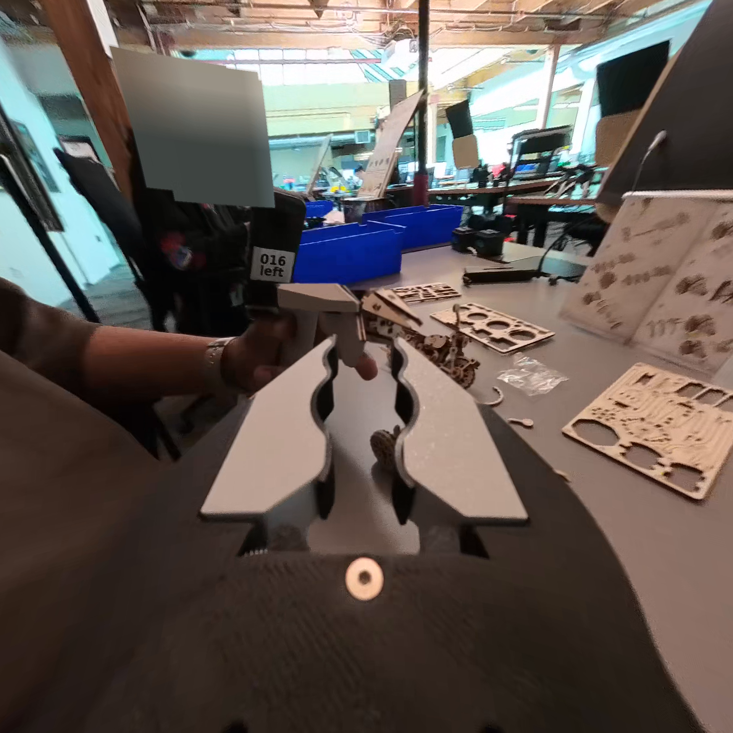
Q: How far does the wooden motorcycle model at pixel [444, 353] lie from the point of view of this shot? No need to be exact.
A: ~349 millimeters.
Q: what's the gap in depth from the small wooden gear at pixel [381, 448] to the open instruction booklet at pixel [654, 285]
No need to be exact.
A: ~118 millimeters.
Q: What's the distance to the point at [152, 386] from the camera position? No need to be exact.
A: ~333 millimeters.
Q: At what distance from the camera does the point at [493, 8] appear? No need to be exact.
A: ~4948 millimeters.
